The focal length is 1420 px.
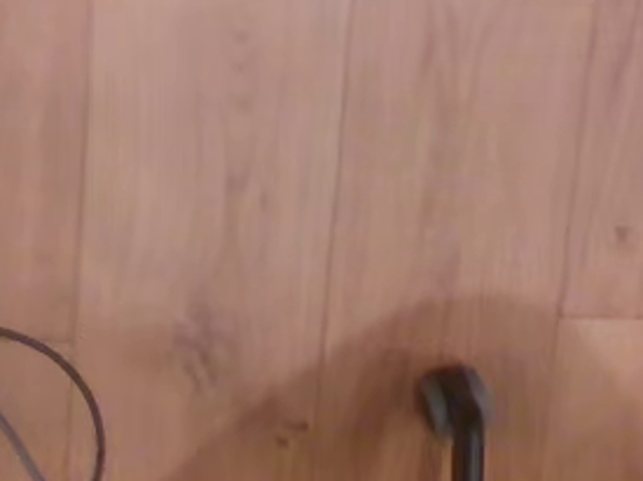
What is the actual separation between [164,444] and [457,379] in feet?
0.465

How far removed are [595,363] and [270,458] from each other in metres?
0.165

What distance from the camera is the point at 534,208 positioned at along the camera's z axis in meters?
0.676

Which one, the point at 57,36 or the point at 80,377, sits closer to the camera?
the point at 57,36

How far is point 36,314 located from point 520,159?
0.234m

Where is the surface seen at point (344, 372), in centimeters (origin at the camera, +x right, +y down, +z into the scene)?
(1.1, 6.3, 68.5)

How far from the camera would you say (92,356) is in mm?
661

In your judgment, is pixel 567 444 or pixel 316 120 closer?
pixel 316 120

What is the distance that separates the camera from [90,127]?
62.6 centimetres

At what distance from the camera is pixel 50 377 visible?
2.174 ft

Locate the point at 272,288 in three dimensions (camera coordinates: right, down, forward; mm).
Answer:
(-23, 22, 668)

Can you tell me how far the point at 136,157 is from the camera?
63.5cm

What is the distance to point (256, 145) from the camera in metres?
0.646

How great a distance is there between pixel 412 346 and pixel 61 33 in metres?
0.223

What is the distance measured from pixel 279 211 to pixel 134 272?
72mm

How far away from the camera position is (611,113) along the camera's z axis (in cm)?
66.3

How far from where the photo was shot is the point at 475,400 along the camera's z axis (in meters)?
0.674

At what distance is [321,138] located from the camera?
651 millimetres

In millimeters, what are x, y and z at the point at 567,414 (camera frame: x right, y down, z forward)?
(121, 86, 704)

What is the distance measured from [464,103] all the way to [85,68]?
0.173 metres
